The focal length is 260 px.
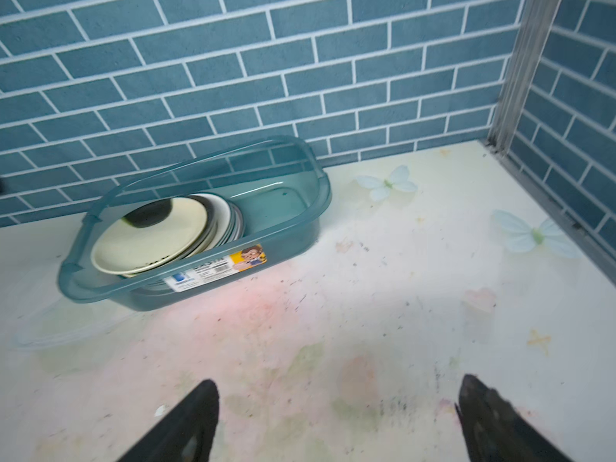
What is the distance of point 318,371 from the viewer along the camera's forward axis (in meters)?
0.293

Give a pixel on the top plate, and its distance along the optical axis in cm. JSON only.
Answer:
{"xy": [149, 239], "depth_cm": 42.9}

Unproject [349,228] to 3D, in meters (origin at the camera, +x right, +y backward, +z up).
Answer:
(0.070, -0.423, 0.003)

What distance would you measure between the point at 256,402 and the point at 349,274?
7.19 inches

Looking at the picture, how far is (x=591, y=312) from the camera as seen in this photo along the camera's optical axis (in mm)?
263

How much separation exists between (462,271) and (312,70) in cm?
40.4

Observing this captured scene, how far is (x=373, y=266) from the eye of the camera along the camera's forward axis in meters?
0.365

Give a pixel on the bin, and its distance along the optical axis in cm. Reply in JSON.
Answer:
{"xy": [285, 207], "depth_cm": 49.9}

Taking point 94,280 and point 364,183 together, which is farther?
point 364,183

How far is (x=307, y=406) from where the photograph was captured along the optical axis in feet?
0.896

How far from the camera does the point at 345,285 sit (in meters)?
0.356

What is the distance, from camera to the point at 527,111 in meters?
0.473

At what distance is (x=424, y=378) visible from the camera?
0.860 feet

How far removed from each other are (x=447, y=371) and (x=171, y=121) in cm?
60.5

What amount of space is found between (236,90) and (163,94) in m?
0.132

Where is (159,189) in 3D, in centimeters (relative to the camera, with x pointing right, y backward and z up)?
(-28.0, -52.8, 7.3)

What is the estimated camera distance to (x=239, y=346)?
13.18 inches

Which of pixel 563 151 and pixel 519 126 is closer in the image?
pixel 563 151
